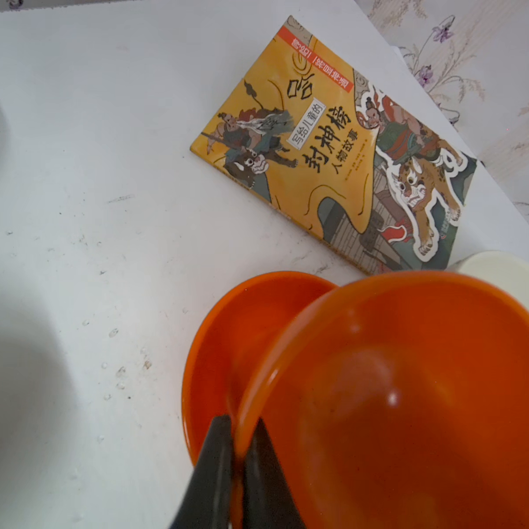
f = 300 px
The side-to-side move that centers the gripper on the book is 72 millimetres to the right.
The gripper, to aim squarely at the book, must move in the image up.
